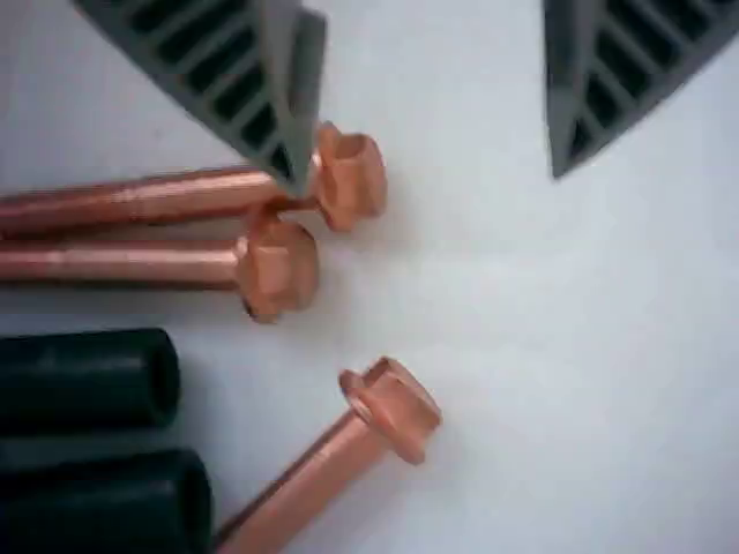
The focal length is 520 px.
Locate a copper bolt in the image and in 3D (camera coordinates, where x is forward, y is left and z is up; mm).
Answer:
(162, 199), at (169, 63, 23)

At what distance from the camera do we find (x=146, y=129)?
184 millimetres

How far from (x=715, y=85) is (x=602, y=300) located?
0.085m

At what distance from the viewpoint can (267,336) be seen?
0.195 meters

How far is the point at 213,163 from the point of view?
0.184 m

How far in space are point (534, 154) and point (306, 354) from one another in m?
0.111

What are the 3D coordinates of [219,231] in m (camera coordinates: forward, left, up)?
(0.185, 0.048, 0.014)

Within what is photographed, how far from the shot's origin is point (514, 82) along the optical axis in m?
0.183

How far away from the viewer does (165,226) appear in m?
0.182

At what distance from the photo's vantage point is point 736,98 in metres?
0.185

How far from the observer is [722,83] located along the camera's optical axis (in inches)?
7.27

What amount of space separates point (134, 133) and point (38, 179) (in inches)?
1.49

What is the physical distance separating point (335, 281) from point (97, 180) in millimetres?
91

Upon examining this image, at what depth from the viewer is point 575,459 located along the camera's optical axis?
203 millimetres

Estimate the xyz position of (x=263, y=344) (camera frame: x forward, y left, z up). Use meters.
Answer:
(0.195, 0.035, -0.028)
